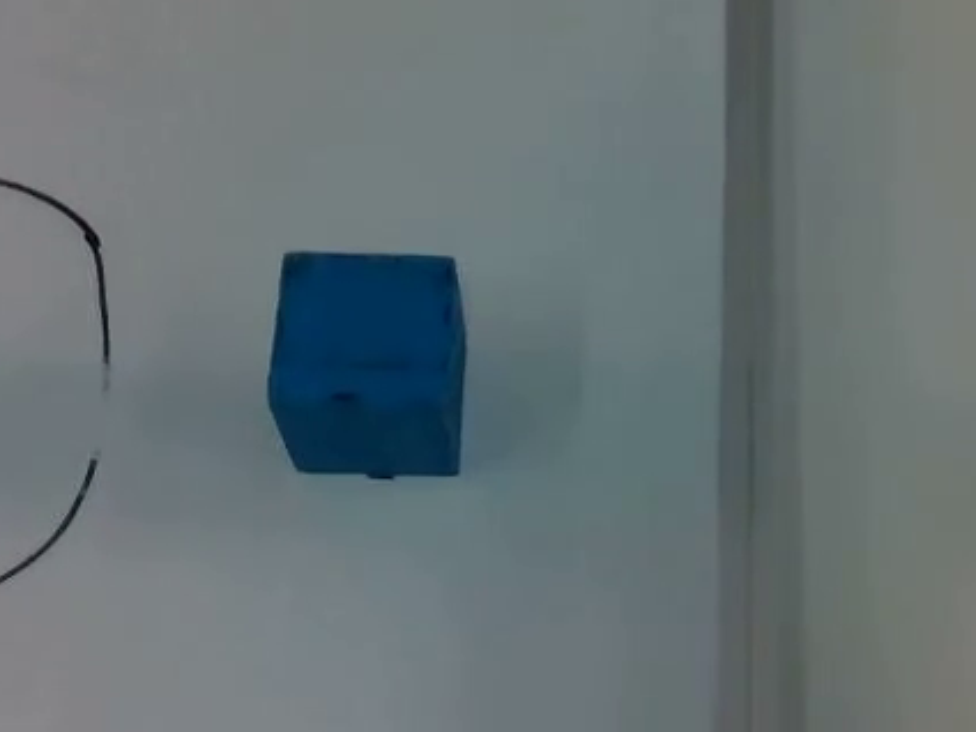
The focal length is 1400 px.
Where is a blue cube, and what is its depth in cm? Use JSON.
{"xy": [367, 371], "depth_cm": 38.3}
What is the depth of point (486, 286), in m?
0.46
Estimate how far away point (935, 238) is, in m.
0.47
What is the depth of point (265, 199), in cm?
47.5
